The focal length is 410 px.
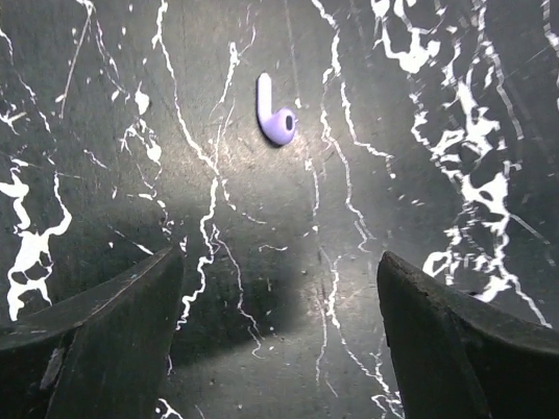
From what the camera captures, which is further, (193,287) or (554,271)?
(554,271)

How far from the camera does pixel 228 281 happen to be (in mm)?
185

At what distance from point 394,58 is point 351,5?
0.033 meters

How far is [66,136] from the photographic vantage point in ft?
0.552

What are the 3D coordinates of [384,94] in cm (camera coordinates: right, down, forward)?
(5.2, -5.7, 20.1)

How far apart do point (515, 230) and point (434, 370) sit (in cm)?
16.0

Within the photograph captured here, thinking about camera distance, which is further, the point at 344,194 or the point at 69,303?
the point at 344,194

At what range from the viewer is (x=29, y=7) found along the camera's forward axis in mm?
165

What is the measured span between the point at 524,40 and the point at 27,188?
25.6 centimetres

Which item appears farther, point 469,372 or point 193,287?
point 193,287

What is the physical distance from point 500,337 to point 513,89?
0.193 meters

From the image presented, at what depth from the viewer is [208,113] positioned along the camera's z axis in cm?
18.1

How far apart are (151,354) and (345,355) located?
11.0 centimetres

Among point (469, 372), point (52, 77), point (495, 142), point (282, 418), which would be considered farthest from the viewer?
point (495, 142)

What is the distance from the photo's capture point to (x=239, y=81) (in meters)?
0.184

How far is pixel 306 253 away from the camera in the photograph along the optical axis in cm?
19.3

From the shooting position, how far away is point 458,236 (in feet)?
0.694

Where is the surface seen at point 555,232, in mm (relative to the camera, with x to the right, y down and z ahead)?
(155, 13, 226)

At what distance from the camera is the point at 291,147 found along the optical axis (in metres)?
0.190

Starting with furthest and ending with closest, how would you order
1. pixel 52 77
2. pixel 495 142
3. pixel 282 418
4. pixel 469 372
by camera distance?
pixel 495 142 > pixel 282 418 > pixel 52 77 > pixel 469 372

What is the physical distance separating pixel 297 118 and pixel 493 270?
5.22 inches

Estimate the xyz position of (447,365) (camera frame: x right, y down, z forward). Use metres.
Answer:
(0.035, 0.032, 0.084)

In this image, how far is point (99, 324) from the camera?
0.279 feet
